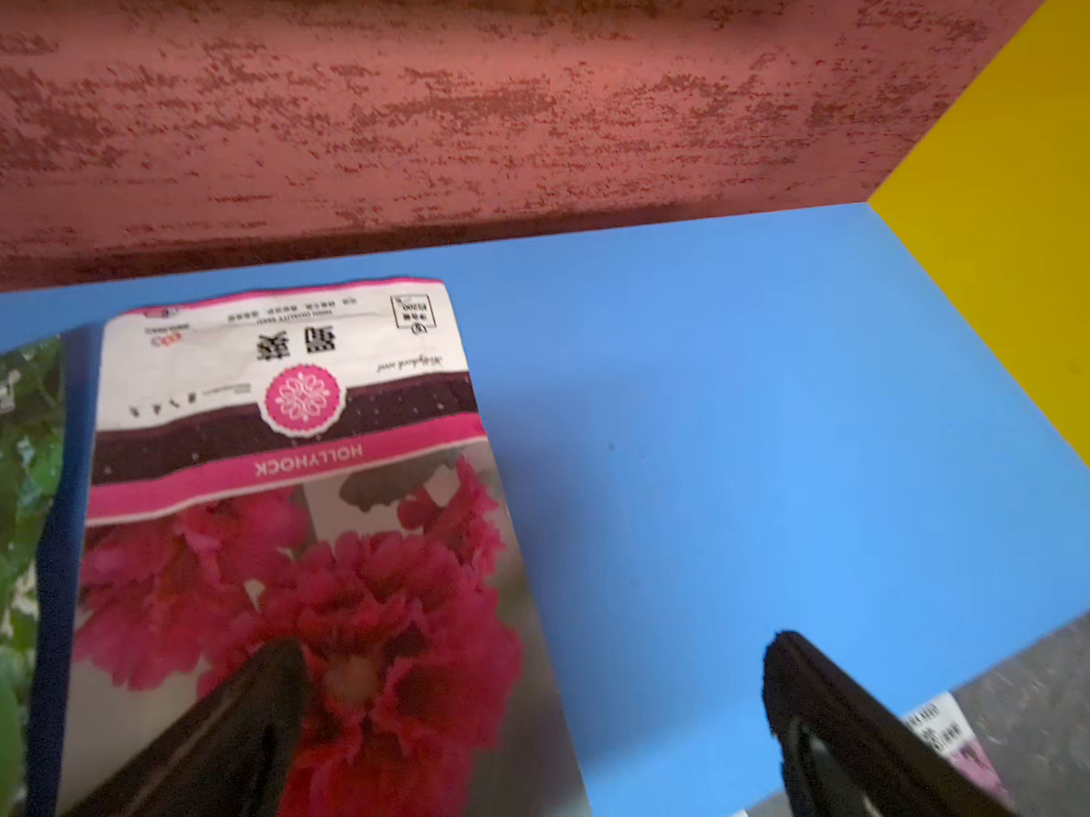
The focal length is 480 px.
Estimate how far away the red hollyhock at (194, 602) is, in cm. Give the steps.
Actual size: about 3.6 cm
Edge pixels: (174, 513), (206, 653)
Size in pixels = sqrt((206 - 174)^2 + (653 - 513)^2) = 144 px
Distance = focal length * actual size / size in pixels = 480 * 3.6 / 144 = 12.0 cm
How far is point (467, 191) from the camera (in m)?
0.35
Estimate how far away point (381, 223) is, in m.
0.35
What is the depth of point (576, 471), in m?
0.17
